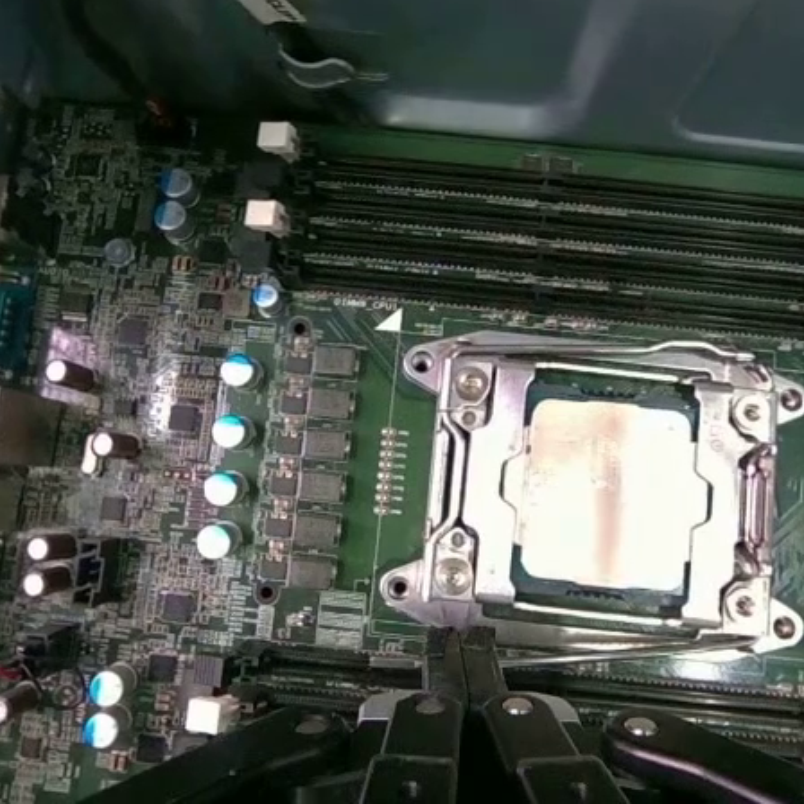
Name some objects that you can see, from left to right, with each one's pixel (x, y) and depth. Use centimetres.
- black cylindrical capacitor: [40, 582], 16.4 cm
- black cylindrical capacitor: [58, 544], 16.9 cm
- black cylindrical capacitor: [61, 372], 17.2 cm
- black cylindrical capacitor: [104, 444], 16.9 cm
- blue-topped capacitor: [108, 729], 16.3 cm
- blue-topped capacitor: [112, 686], 16.5 cm
- blue-topped capacitor: [171, 218], 18.1 cm
- blue-topped capacitor: [176, 183], 18.2 cm
- blue-topped capacitor: [221, 489], 17.1 cm
- blue-topped capacitor: [234, 431], 17.2 cm
- blue-topped capacitor: [237, 370], 17.4 cm
- blue-topped capacitor: [268, 297], 17.8 cm

